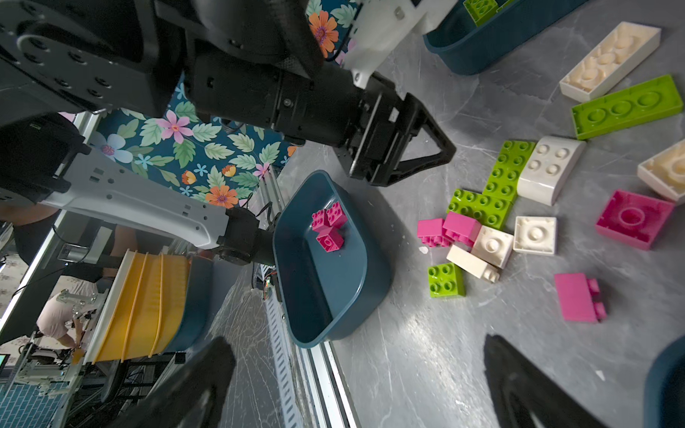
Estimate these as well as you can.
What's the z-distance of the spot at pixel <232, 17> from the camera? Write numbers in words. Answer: Twelve centimetres
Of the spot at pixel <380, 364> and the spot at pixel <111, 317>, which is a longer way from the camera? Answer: The spot at pixel <111, 317>
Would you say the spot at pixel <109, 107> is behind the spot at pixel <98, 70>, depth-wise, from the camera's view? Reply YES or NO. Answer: YES
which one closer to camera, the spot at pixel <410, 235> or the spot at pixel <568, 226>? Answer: The spot at pixel <568, 226>
